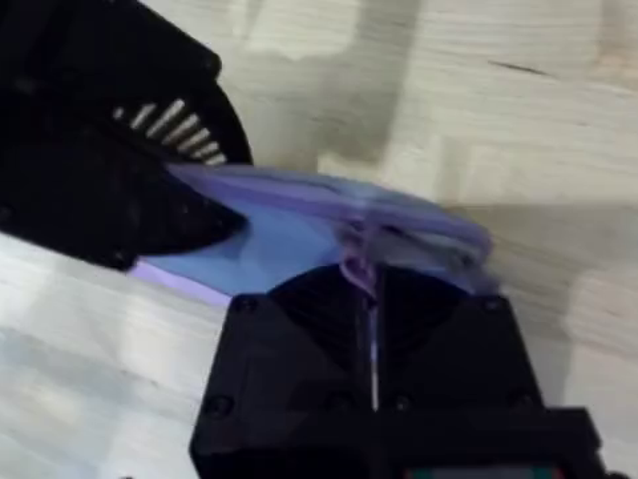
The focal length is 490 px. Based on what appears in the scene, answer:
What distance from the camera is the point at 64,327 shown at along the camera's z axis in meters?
0.33

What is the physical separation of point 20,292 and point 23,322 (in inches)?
0.78

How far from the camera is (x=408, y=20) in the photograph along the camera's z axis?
268 millimetres

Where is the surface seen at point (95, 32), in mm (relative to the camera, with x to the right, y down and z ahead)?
(-69, -64, 156)

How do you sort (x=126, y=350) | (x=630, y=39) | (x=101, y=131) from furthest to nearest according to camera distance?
(x=126, y=350), (x=630, y=39), (x=101, y=131)

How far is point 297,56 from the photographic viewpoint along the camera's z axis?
28.6 centimetres

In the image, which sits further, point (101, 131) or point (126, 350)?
point (126, 350)

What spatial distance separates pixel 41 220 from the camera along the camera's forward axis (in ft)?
0.50

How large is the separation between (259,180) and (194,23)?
164 mm

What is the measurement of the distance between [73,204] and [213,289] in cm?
11.1

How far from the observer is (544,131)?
247 millimetres

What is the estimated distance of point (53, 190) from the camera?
0.497ft

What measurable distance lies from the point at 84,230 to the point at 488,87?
20.7cm

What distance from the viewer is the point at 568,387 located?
24.3cm

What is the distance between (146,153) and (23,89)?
0.144 feet

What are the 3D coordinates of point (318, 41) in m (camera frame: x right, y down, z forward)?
(0.000, -0.115, 0.283)

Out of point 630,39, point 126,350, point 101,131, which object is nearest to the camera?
point 101,131

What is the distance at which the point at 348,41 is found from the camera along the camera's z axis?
27.8 cm

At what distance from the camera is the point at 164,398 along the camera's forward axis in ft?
1.00

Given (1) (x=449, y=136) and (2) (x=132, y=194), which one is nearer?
(2) (x=132, y=194)

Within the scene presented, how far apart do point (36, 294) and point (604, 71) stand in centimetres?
36.3

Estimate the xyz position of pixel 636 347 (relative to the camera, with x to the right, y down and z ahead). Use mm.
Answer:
(161, 55, 234)

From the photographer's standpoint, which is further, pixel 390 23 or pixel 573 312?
pixel 390 23
